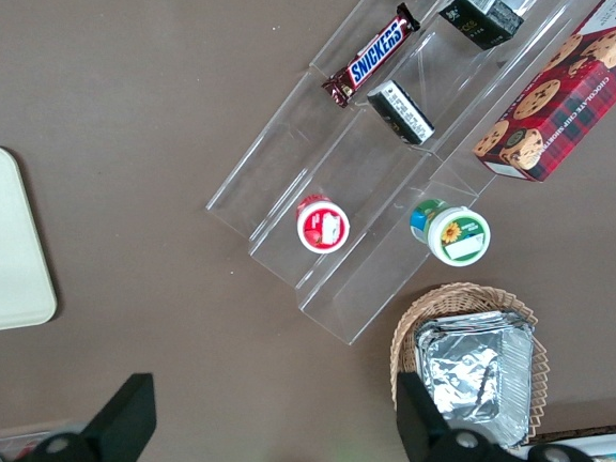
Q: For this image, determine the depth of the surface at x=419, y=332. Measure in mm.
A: 612
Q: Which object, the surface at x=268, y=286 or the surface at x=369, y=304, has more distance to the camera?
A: surface at x=268, y=286
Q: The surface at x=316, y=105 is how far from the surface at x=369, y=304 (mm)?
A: 274
